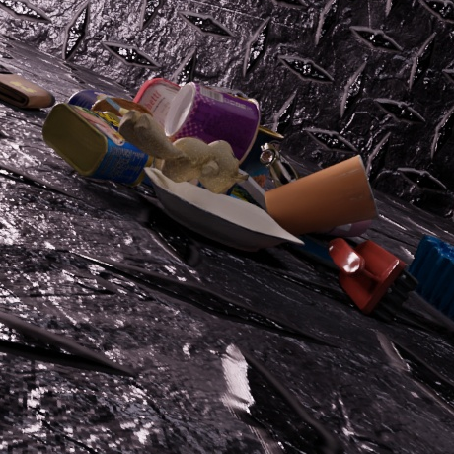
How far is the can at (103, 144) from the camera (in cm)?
101.5
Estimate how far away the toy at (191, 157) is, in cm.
96.4
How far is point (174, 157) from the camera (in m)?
1.103
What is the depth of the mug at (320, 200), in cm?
107.4
